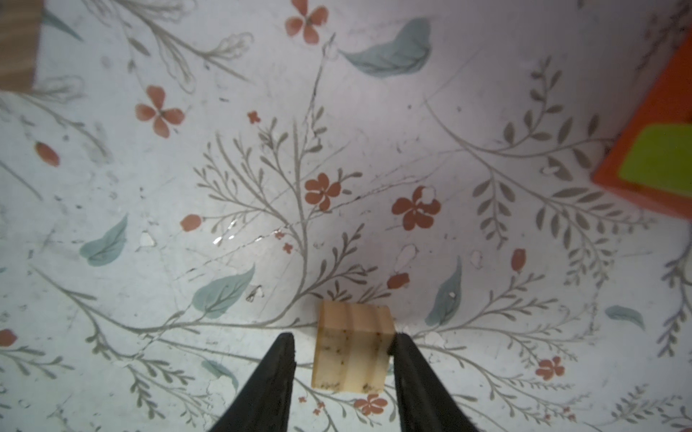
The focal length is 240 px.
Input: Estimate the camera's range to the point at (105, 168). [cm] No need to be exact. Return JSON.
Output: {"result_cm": 8}
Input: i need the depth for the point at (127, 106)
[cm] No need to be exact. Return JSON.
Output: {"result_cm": 8}
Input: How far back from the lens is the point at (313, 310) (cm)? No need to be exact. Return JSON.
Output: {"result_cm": 10}
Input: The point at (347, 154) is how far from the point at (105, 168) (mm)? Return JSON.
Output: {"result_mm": 84}
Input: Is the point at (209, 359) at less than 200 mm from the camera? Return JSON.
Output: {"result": true}
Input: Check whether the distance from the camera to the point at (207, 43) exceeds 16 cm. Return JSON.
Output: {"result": false}
